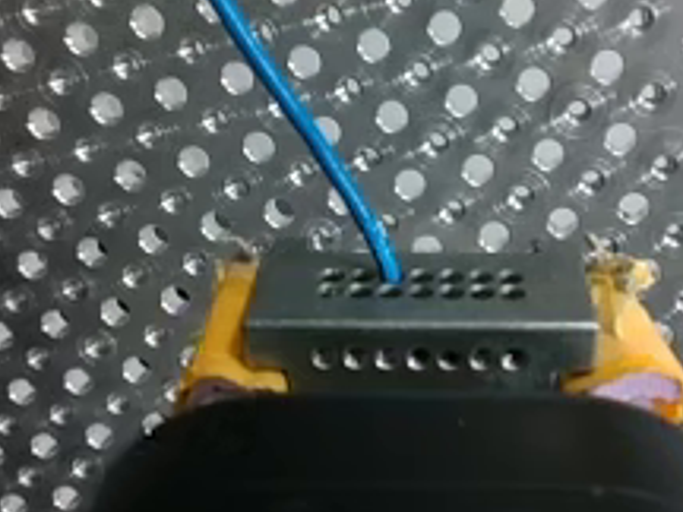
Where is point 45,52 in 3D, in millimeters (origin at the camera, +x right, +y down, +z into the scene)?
(-84, -59, 283)

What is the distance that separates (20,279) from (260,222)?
0.079 meters

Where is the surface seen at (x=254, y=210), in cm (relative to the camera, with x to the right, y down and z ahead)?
(-2.6, -1.4, 29.0)

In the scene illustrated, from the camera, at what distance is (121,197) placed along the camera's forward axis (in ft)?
0.964

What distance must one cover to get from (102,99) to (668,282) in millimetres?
181

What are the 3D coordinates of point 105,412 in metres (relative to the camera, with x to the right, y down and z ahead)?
(-0.077, 0.051, 0.322)

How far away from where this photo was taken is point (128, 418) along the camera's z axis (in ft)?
1.055

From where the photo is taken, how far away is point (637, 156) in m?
0.282

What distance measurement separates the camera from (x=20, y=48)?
0.933ft

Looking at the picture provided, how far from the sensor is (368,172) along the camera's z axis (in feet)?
0.925

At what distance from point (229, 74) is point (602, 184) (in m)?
0.116

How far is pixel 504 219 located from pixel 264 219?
0.074 metres

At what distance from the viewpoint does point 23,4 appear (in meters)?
0.279

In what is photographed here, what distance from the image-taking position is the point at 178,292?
0.305 meters

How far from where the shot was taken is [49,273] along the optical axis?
1.007ft

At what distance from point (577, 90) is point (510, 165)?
3.0 centimetres

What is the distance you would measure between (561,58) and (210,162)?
10.7cm

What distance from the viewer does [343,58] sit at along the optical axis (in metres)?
0.271
